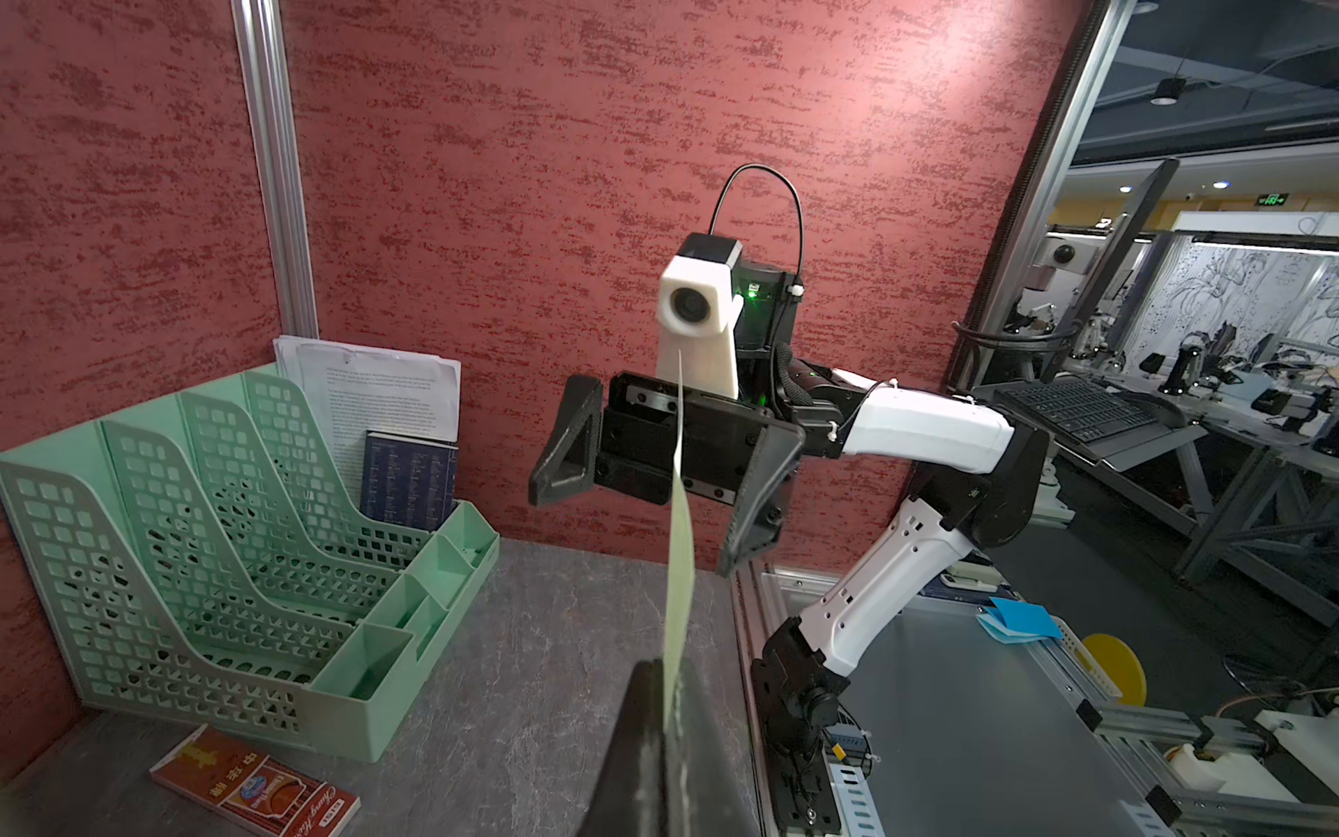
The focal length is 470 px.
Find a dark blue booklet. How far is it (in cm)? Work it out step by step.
Location: (406, 463)
Edge pixels: (363, 475), (453, 488)
Span in pixels = sqrt((453 - 363)^2 + (488 - 475)^2) = 91 px
Real span: about 13.0 cm
Distance = focal length * real span / span in pixels = 470 * 13.0 / 91 = 67.1 cm
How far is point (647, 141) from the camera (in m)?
0.638
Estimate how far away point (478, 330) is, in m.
0.733
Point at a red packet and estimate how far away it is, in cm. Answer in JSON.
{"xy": [281, 803], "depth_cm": 43.9}
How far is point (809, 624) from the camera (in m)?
0.540
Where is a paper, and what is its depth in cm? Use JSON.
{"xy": [369, 388], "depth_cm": 69.2}
